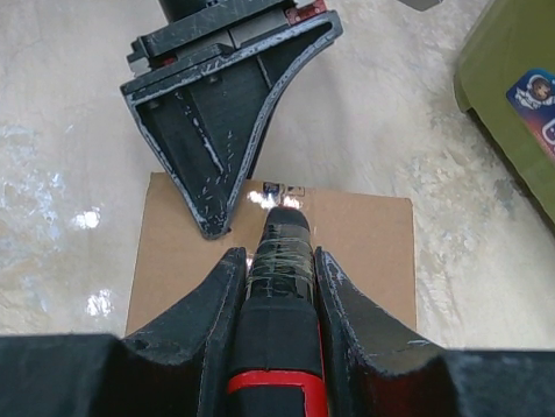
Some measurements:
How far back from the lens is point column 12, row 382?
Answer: approx. 3.3 centimetres
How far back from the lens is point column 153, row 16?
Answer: approx. 38.6 centimetres
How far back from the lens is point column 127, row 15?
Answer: approx. 38.4 centimetres
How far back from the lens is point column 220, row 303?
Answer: approx. 9.9 centimetres
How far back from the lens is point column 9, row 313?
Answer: approx. 30.6 centimetres
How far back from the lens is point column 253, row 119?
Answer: approx. 21.3 centimetres
